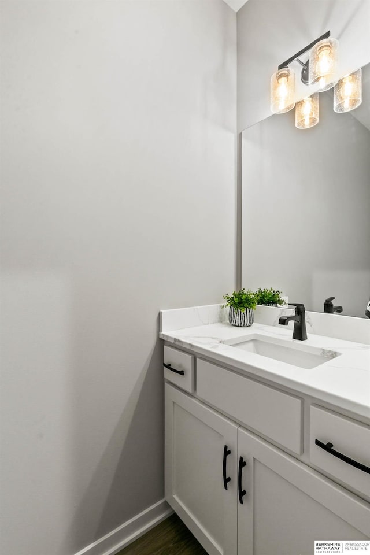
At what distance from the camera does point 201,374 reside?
3.54 ft

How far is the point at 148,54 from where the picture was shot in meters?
1.28

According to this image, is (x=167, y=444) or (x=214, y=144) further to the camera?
(x=214, y=144)

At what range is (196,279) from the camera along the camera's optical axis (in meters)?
1.47

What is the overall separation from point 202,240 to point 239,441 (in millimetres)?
939

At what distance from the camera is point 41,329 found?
1015 millimetres

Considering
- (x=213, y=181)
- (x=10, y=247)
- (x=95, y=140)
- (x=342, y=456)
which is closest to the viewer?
(x=342, y=456)

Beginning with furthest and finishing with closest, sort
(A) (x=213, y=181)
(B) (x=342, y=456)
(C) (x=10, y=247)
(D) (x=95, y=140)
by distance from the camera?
(A) (x=213, y=181) > (D) (x=95, y=140) > (C) (x=10, y=247) > (B) (x=342, y=456)

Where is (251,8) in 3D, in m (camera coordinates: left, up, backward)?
(-0.38, 1.53, -1.59)

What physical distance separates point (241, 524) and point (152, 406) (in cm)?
56

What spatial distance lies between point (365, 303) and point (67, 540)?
1490 millimetres

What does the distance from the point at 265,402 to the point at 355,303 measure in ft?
2.05

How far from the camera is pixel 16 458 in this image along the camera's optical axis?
0.97 metres

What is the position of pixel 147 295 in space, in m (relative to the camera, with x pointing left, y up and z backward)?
(0.17, -0.08, -1.29)

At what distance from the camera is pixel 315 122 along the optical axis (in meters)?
1.28

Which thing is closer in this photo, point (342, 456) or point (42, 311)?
point (342, 456)

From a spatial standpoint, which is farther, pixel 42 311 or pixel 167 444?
pixel 167 444

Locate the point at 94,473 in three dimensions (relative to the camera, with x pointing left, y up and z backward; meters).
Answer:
(0.37, -0.80, -1.14)

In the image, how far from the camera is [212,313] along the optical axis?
1531 mm

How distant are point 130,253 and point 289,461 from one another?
0.93 m

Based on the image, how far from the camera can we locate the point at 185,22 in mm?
1400

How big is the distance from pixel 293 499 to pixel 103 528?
873 mm

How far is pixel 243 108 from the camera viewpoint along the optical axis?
5.36 feet
